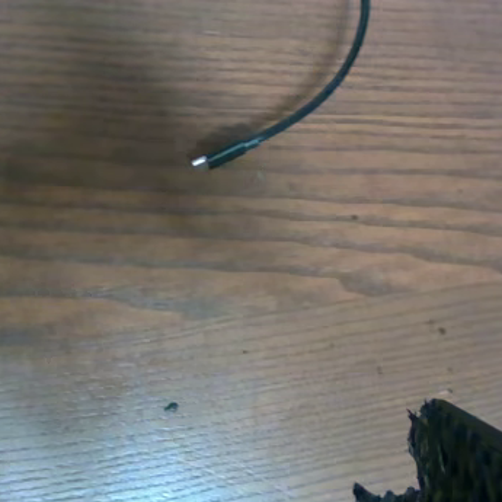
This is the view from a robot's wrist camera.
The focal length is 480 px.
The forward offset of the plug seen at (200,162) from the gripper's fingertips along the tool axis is 144 mm.
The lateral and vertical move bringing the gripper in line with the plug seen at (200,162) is 1 mm to the right and 18 mm up.
